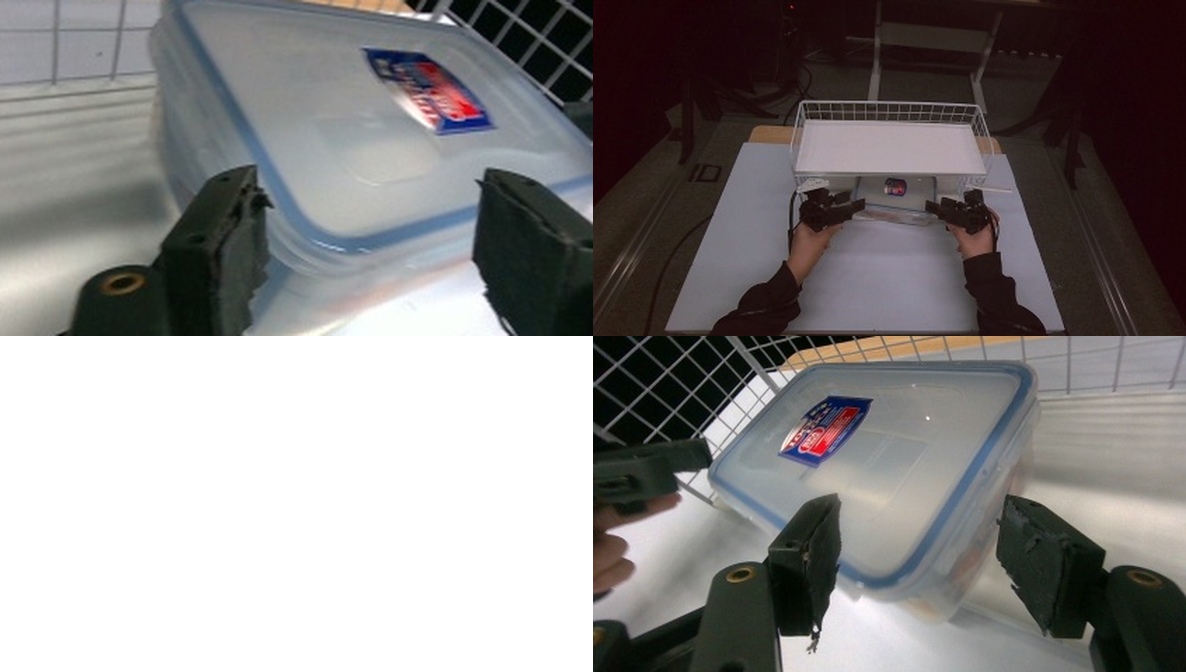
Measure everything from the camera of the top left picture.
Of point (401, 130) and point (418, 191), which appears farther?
point (401, 130)

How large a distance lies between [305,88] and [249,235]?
3.14 inches

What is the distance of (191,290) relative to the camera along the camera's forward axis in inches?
2.78

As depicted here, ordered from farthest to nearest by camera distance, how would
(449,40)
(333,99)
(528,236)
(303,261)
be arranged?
1. (449,40)
2. (333,99)
3. (303,261)
4. (528,236)

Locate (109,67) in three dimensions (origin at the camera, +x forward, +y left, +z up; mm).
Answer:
(236, 93, 50)

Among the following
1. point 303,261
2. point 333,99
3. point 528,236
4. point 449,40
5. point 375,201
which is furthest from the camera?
point 449,40

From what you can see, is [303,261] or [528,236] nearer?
[528,236]

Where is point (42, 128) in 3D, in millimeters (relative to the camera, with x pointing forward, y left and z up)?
(194, 104, 16)

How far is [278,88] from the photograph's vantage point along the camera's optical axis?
14.4 centimetres

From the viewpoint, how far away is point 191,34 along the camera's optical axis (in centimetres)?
14.6

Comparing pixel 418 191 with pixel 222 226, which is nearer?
pixel 222 226

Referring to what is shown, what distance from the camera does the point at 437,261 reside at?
0.138 m

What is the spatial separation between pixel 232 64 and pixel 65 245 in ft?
0.282

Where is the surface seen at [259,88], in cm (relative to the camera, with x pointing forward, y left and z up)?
(13.9, 1.1, 2.4)

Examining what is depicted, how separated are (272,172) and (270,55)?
6.8cm

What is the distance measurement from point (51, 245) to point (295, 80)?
101 millimetres

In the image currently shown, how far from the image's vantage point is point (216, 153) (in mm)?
125

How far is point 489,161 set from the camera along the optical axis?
0.172 m

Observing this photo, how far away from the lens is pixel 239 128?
0.385 ft

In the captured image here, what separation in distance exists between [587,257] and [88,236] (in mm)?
156

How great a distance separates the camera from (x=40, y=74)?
216mm

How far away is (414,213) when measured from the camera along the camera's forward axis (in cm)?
13.3
